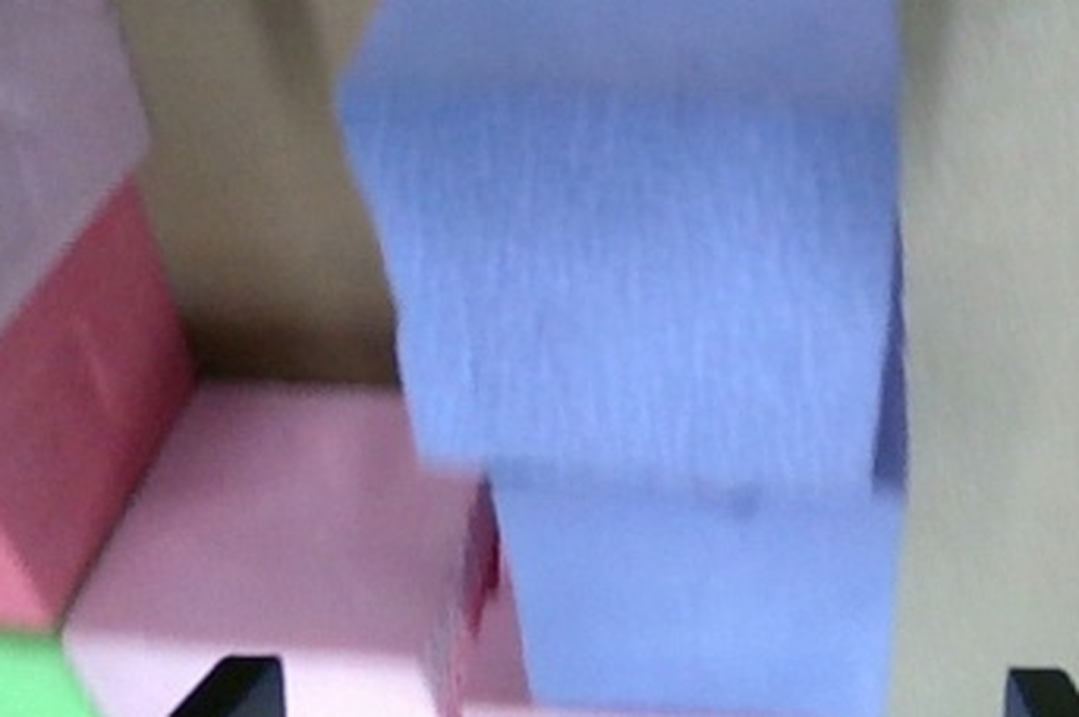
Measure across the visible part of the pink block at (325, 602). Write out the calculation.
Physical span: about 6.6 cm
Endpoints: (91, 578), (470, 618)
Span in pixels = sqrt((470 - 91)^2 + (618 - 578)^2) = 381 px
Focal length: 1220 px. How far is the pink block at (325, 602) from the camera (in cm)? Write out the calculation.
Depth = focal length * physical span / span in pixels = 1220 * 6.6 / 381 = 21.1 cm
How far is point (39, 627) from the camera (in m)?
0.20
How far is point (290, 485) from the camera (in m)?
0.23
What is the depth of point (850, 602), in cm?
17.8
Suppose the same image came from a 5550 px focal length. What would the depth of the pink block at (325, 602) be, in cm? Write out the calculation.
Depth = focal length * physical span / span in pixels = 5550 * 6.6 / 381 = 96.1 cm
